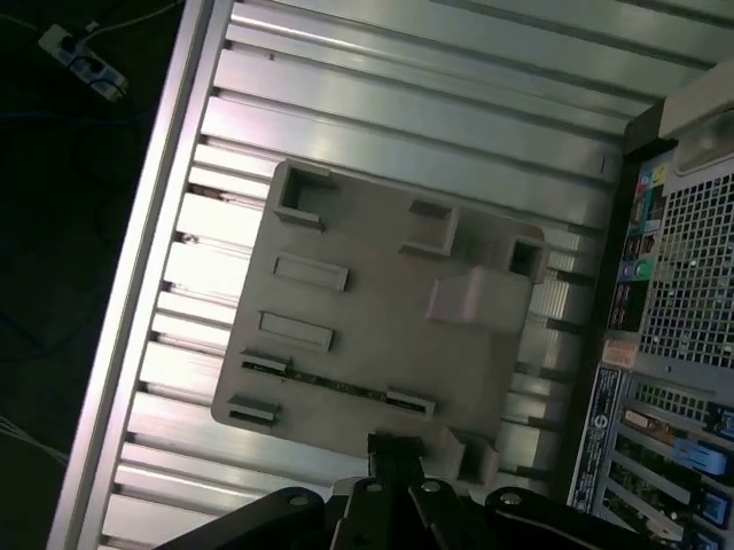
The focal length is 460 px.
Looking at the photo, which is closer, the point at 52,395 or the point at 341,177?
the point at 341,177

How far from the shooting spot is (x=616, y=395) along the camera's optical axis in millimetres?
339

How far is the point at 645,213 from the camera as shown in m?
0.326

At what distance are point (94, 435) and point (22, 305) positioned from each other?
1.030 metres

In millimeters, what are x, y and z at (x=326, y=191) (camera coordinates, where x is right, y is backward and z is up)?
(-30, -349, 69)

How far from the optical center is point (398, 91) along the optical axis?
36.1cm

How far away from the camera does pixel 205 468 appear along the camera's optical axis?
1.142ft

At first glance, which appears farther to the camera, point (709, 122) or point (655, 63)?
point (655, 63)

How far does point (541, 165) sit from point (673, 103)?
0.093 m

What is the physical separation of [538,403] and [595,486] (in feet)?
0.229

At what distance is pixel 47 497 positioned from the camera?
1.128 meters

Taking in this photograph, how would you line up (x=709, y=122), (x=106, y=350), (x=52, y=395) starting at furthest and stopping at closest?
(x=52, y=395)
(x=106, y=350)
(x=709, y=122)

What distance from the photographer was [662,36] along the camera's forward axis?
367 mm

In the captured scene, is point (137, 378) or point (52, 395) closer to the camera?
point (137, 378)

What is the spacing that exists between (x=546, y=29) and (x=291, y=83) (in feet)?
0.703

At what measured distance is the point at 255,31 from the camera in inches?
14.15

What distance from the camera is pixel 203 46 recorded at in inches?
14.05

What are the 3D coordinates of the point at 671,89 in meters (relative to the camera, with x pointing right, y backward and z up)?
(0.249, -0.365, 0.156)

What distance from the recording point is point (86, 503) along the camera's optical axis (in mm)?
345

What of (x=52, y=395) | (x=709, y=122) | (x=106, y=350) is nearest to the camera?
(x=709, y=122)

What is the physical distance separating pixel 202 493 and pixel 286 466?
67mm

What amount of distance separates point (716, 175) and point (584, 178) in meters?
0.104

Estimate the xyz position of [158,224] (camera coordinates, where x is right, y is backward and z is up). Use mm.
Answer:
(-160, -351, 45)
